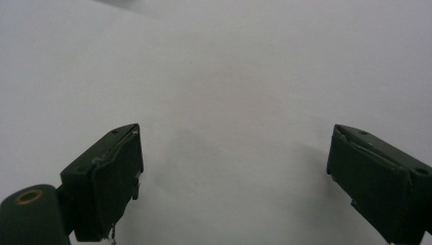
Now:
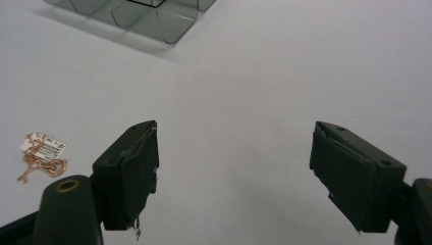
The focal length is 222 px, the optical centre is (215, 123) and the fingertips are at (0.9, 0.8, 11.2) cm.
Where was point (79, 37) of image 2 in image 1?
out of view
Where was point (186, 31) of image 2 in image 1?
out of view
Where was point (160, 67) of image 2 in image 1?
[125, 22]
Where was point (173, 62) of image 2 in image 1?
[142, 16]
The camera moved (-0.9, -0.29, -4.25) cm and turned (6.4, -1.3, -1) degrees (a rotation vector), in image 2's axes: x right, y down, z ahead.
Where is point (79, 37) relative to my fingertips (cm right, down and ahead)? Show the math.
In image 1: out of view, so can't triangulate
Depth ≈ 23.8 cm
Right of the camera = (x − centre x) × depth ÷ focal length = (79 − 215) × 23.8 ÷ 222 = -14.6 cm
Down from the camera = (y − centre y) × depth ÷ focal length = (37 − 123) × 23.8 ÷ 222 = -9.2 cm
From the fingertips = (right, down, depth) − fingertips = (-14.6, -9.2, 23.8) − (0.9, 0.8, 11.2) = (-15.5, -10.0, 12.6) cm
Is that point where the fingertips would close? no
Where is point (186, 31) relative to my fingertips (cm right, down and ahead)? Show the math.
In image 1: out of view, so can't triangulate
Depth ≈ 23.2 cm
Right of the camera = (x − centre x) × depth ÷ focal length = (186 − 215) × 23.2 ÷ 222 = -3.0 cm
Down from the camera = (y − centre y) × depth ÷ focal length = (31 − 123) × 23.2 ÷ 222 = -9.6 cm
From the fingertips = (right, down, depth) − fingertips = (-3.0, -9.6, 23.2) − (0.9, 0.8, 11.2) = (-3.9, -10.4, 12.0) cm
Is that point where the fingertips would close? no
